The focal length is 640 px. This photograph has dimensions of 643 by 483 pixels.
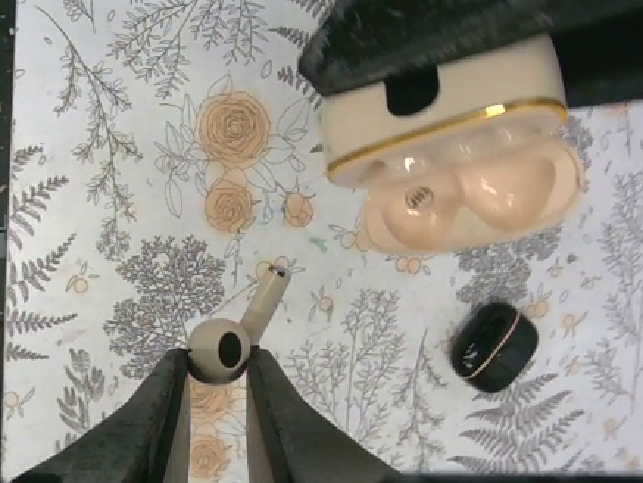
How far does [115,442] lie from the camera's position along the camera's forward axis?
3.30 inches

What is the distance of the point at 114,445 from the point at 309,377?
30.2 cm

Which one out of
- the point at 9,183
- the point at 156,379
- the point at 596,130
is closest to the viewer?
the point at 156,379

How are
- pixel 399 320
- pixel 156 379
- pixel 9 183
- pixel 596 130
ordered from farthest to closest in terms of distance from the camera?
1. pixel 596 130
2. pixel 399 320
3. pixel 9 183
4. pixel 156 379

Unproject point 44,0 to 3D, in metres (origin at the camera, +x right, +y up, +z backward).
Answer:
(-0.135, 0.118, -0.300)

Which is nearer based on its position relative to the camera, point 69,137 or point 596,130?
point 69,137

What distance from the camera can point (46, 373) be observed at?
1.059ft

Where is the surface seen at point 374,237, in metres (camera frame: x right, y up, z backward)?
(0.013, 0.001, -0.172)

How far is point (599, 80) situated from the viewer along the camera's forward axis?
0.496 ft

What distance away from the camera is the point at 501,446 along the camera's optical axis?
0.435 metres

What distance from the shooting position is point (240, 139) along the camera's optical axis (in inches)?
13.54

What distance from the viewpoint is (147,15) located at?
0.318 meters

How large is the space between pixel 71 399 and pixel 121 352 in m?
0.038

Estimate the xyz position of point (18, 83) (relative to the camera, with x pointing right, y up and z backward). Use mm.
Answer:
(-149, 79, -300)

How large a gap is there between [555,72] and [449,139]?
24 millimetres

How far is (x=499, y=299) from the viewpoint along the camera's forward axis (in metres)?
0.417

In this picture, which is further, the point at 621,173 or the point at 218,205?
the point at 621,173

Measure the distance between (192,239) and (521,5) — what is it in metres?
0.243

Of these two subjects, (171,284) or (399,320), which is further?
(399,320)

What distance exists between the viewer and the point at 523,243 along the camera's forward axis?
417mm

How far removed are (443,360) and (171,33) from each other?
0.823ft

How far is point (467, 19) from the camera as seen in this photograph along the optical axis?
134mm

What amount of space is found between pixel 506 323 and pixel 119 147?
0.246m
